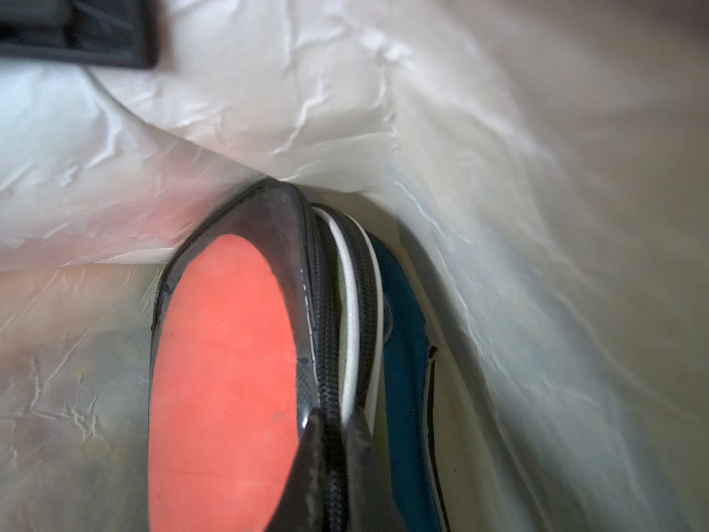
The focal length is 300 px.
(1) Any idea how far pixel (120,43) is from pixel (168,466) (millimeters)?
Solution: 176 millimetres
(2) how far away is pixel (324,393) from the camera in this shot
Report lengths in millimeters.
Solution: 90 millimetres
(3) depth check: pixel (321,147) beyond pixel (120,43)? Reply YES or NO.
Solution: YES
(4) Measure the straight-line distance from pixel (321,147) to pixel (208,31). Report lengths in millimeters.
Solution: 45 millimetres
(5) Estimate the camera's range to pixel (168,466). Report lengths in millimeters.
Solution: 151 millimetres
(6) How far does pixel (65,154) lie from the point of view of this shot (millimeters)?
Solution: 79 millimetres
(7) Give me the depth of pixel (249,278). Report lengths in millimeters.
Solution: 124 millimetres
